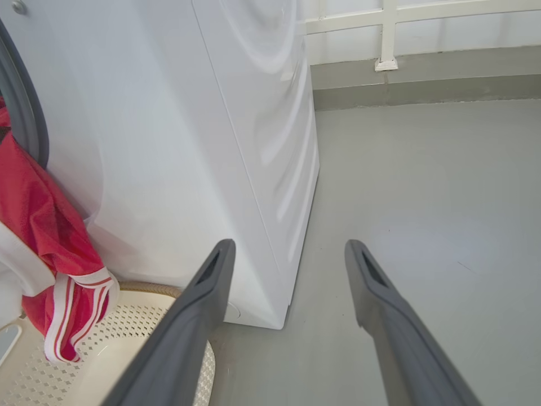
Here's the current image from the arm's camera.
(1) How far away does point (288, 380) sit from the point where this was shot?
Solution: It's roughly 37.8cm from the lens.
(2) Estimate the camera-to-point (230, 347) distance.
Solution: Close to 43.2cm.
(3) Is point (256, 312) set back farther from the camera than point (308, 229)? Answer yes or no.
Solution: no
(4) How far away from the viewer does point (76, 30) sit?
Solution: That's 16.3cm.
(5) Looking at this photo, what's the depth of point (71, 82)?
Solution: About 20.6cm.
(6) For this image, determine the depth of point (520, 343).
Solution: Estimated at 34.7cm.
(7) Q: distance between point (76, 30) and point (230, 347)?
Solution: Close to 43.0cm.
